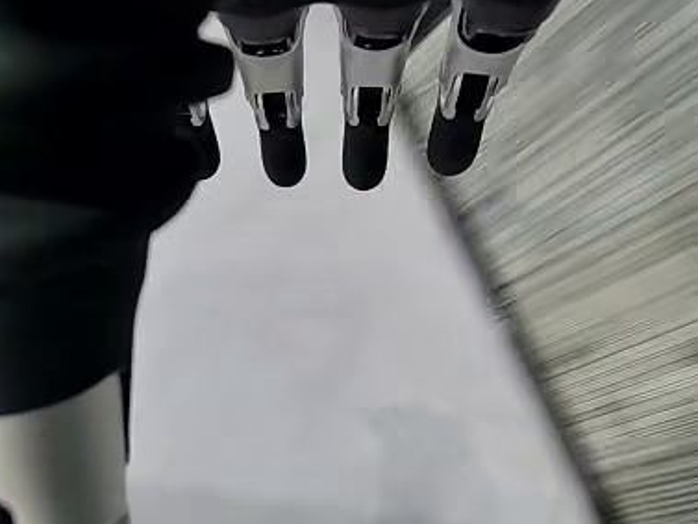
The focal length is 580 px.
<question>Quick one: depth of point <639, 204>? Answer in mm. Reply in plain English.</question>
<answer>From where the picture was taken, point <639, 204> is about 689 millimeters away.</answer>
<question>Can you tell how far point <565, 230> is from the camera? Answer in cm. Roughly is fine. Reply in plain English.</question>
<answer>The range from the camera to point <565, 230> is 75 centimeters.</answer>
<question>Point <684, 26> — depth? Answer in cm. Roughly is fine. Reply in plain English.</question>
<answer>Point <684, 26> lies at roughly 67 centimeters from the camera.</answer>
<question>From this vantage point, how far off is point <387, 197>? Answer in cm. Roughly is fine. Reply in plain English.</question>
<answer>Point <387, 197> sits 73 centimeters from the camera.</answer>
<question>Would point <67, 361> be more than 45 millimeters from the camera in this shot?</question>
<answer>yes</answer>
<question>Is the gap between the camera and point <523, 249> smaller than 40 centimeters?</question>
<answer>no</answer>
